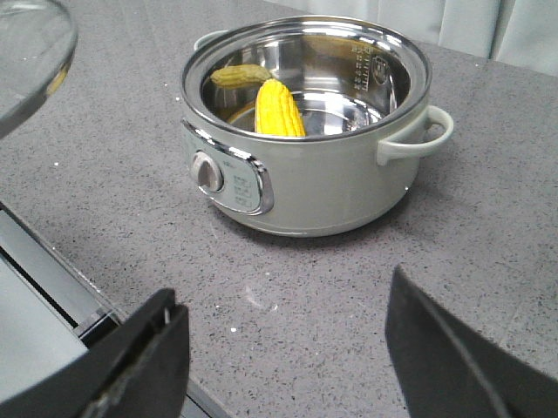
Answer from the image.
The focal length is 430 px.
claw alignment to the bright yellow corn cob at <280, 108>: 1 millimetre to the left and 3 millimetres up
remaining end effector advance to the bright yellow corn cob at <280, 108>: 350 millimetres
